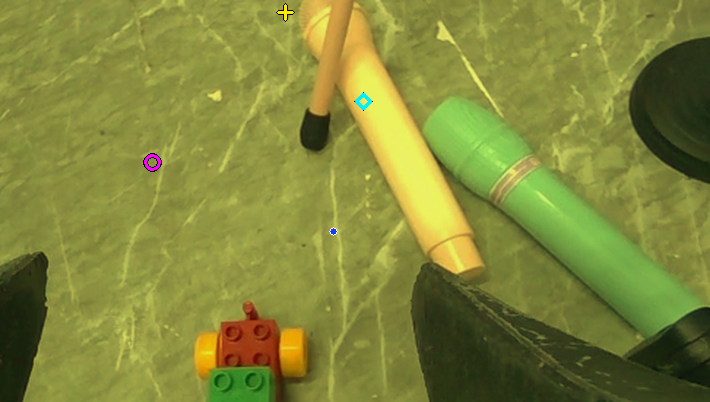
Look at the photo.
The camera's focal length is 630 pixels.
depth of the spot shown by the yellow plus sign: 509 mm
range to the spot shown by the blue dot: 411 mm
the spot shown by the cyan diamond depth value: 419 mm
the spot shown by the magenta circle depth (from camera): 444 mm
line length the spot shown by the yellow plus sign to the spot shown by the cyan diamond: 140 mm
